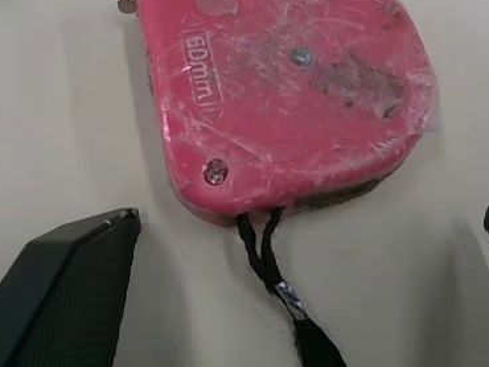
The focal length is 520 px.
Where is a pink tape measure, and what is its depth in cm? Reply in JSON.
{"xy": [291, 82], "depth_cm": 10.0}
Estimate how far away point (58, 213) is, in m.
0.103
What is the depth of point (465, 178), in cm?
11.3
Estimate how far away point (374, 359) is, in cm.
9.6
